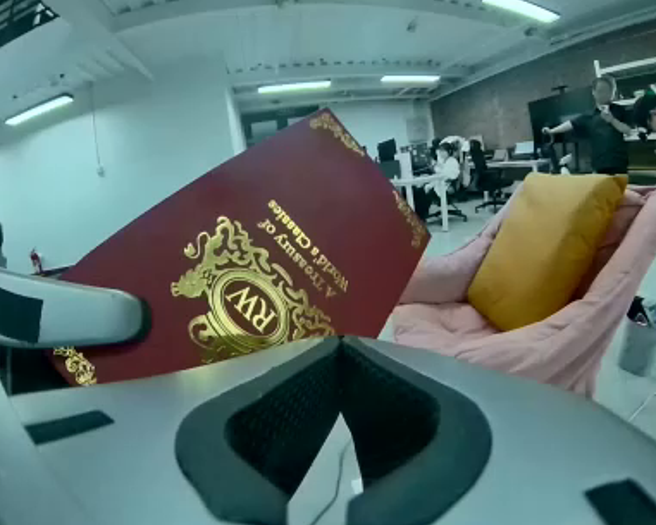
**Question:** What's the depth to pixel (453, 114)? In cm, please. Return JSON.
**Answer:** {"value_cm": 444.9}

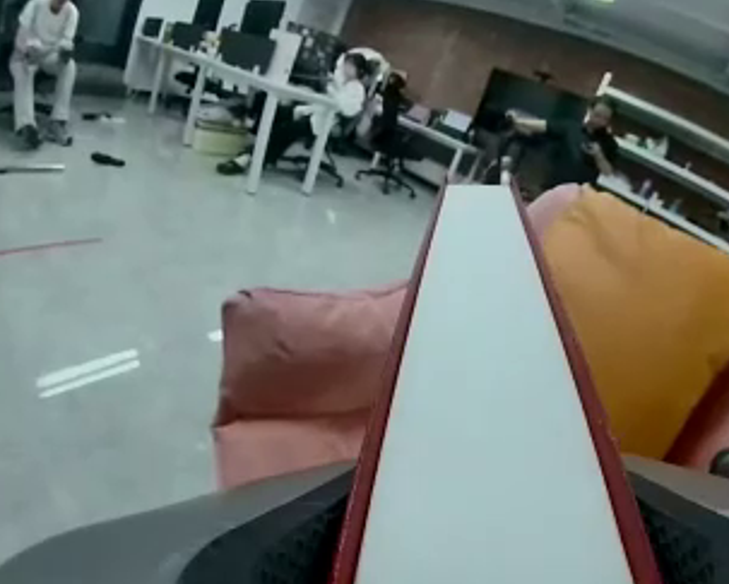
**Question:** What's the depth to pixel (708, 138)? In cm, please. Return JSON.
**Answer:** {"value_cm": 193.5}

